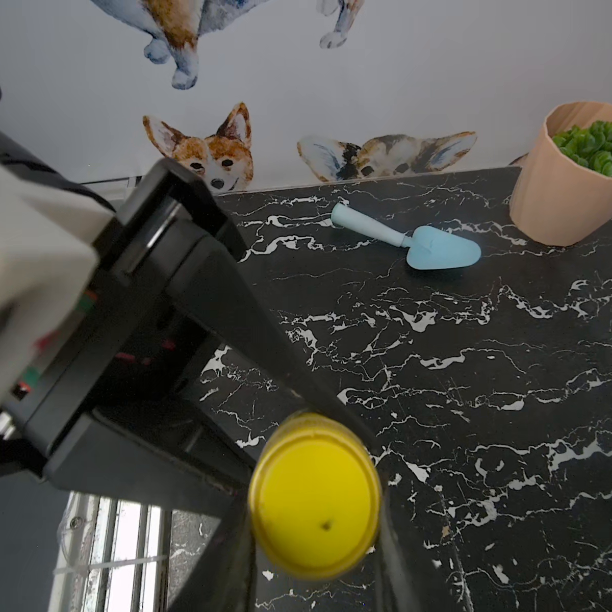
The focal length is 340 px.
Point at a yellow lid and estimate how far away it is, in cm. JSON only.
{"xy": [313, 500], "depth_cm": 8.4}
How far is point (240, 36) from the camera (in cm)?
40.0
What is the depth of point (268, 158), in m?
0.541
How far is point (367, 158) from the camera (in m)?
0.563
